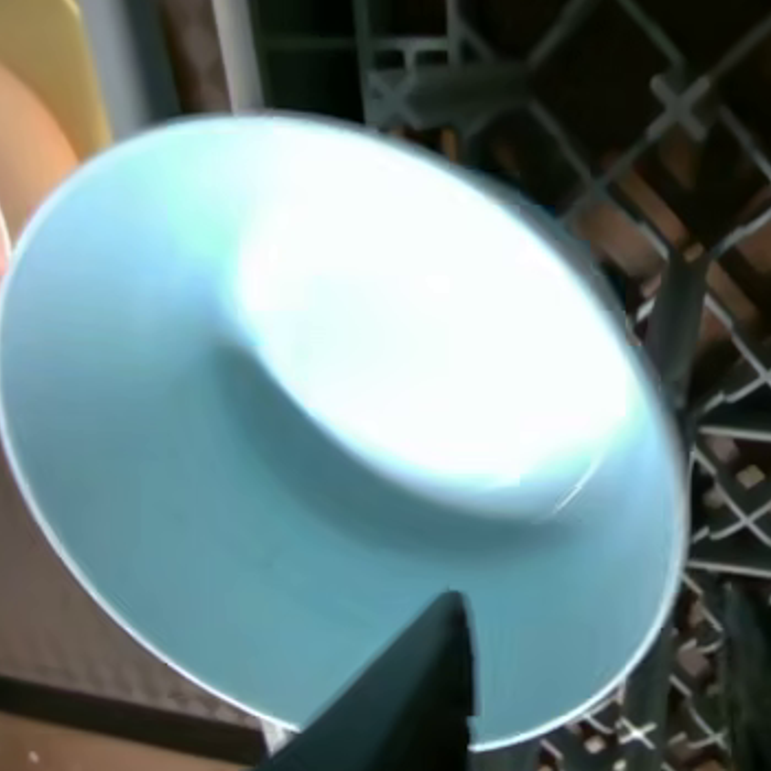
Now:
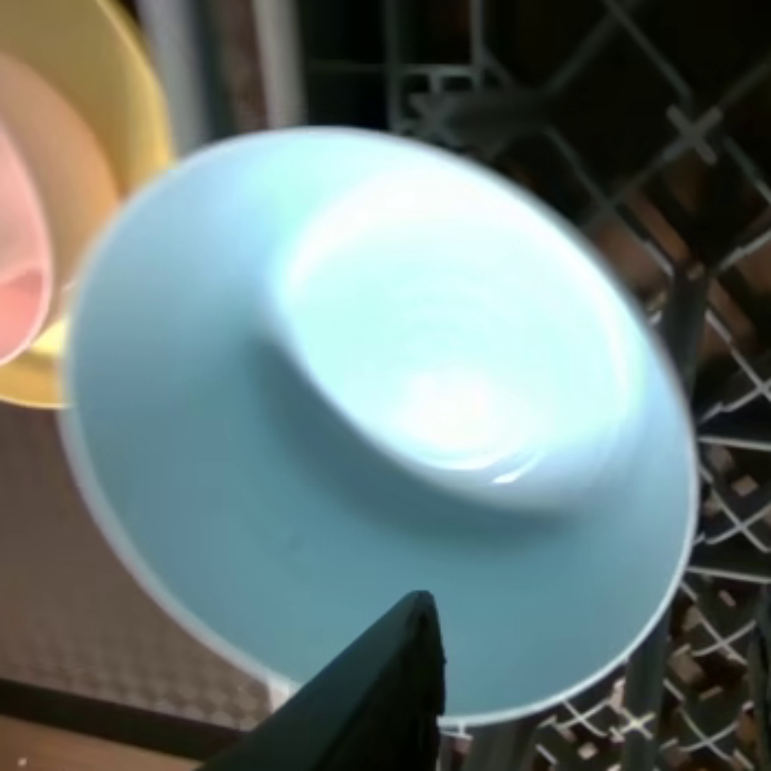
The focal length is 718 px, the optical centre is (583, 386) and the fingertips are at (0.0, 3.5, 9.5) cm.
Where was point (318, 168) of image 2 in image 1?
[259, 158]
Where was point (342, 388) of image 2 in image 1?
[314, 395]
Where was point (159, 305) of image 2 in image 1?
[91, 311]
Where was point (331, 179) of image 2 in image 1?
[276, 170]
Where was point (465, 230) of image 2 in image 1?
[427, 220]
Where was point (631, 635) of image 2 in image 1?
[628, 655]
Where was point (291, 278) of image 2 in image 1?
[248, 277]
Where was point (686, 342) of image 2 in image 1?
[682, 331]
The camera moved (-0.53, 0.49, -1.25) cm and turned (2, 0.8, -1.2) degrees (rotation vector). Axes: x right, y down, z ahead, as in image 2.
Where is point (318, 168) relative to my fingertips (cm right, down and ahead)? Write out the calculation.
In image 1: (259, 158)
Lens distortion: small
With the camera's turn undone = (259, 158) rotated by (-2, -0.8, 1.2) degrees = (255, 177)
Parallax in x = 255 − 318 = -63 px
Pixels from centre = 255 − 583 = -328 px
Depth = (focal length × move right − pixels from centre × move ahead) ÷ parallax = (718 × (-0.53) − (-328) × (-1.25)) ÷ (-63) = (-380.54 − 410) ÷ (-63) = -790.54 ÷ (-63) = 12.5 cm
Right of the camera = (x − centre x) × depth ÷ focal length = (318 − 583) × 12.5 ÷ 718 = -4.6 cm
Down from the camera = (y − centre y) × depth ÷ focal length = (168 − 386) × 12.5 ÷ 718 = -3.8 cm
Offset = (right, down, depth) − fingertips = (-4.6, -3.8, 12.5) − (0.0, 3.5, 9.5) = (-4.6, -7.3, 3.0) cm
Is that point where the fingertips would close? no
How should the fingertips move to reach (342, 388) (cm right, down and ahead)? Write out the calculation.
In image 1: (314, 395)
Lens distortion: small
With the camera's turn undone = (314, 395) rotated by (-2, -0.8, 1.2) degrees = (302, 414)
Parallax in x = 302 − 342 = -40 px
Pixels from centre = 302 − 583 = -281 px
Depth = (focal length × move right − pixels from centre × move ahead) ÷ parallax = (718 × (-0.53) − (-281) × (-1.25)) ÷ (-40) = (-380.54 − 351.25) ÷ (-40) = -731.79 ÷ (-40) = 18.3 cm
Right of the camera = (x − centre x) × depth ÷ focal length = (342 − 583) × 18.3 ÷ 718 = -6.1 cm
Down from the camera = (y − centre y) × depth ÷ focal length = (388 − 386) × 18.3 ÷ 718 = 0.1 cm
Offset = (right, down, depth) − fingertips = (-6.1, 0.1, 18.3) − (0.0, 3.5, 9.5) = (-6.1, -3.4, 8.8) cm
Is that point where the fingertips would close? no
